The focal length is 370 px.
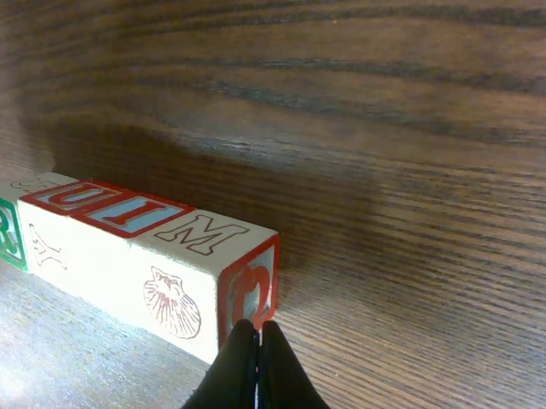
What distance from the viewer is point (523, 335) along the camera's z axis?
0.084 m

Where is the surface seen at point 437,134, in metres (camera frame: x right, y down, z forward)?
(0.036, -0.015, 0.081)

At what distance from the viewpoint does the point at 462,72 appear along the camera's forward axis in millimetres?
76

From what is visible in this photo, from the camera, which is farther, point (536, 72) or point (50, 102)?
point (50, 102)

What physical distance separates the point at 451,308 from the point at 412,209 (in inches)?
1.02

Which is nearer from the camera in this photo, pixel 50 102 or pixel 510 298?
pixel 510 298

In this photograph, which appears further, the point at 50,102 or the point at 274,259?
the point at 50,102

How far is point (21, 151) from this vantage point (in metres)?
0.176

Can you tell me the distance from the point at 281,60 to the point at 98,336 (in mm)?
170

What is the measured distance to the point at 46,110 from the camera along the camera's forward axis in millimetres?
155

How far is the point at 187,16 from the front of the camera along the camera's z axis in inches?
4.13

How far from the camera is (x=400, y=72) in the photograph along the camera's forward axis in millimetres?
81

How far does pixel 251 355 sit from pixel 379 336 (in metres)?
0.043

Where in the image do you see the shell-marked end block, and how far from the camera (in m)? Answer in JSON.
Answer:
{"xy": [180, 300], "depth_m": 0.094}

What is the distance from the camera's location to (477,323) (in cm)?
8.9

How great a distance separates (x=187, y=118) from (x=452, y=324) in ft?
0.307

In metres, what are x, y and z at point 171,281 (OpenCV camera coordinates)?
(-0.026, 0.020, 0.094)

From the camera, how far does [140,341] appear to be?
0.554ft
